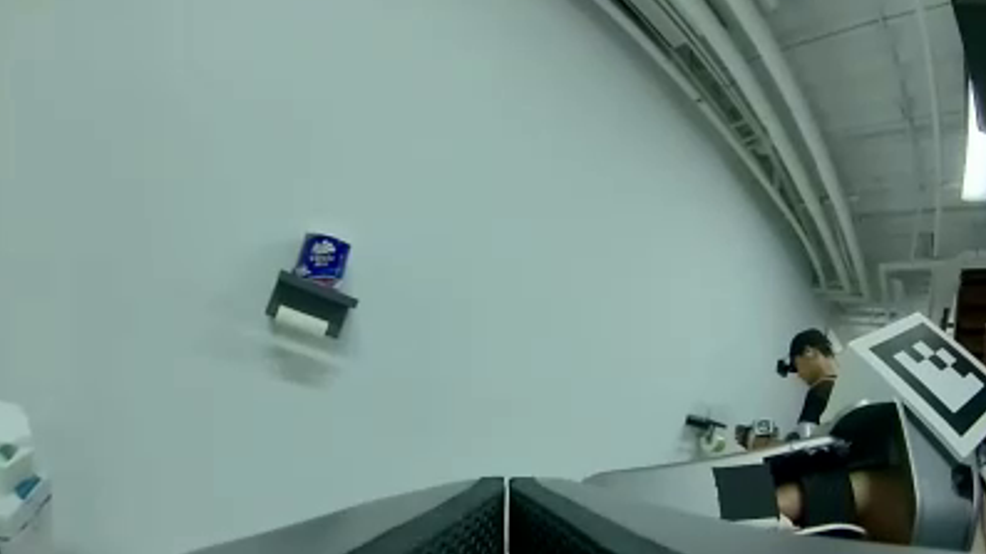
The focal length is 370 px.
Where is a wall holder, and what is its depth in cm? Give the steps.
Position in the image: (319, 299)
Endpoints: (274, 292), (347, 317)
Span in the image = √((347 - 274)² + (317 - 292)²) = 77 px
True span ≈ 16.8 cm
Distance from the camera = focal length · true span / span in the image = 370 · 16.8 / 77 = 80.7 cm
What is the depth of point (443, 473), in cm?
95.7
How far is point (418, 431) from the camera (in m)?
0.920
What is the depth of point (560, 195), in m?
1.171
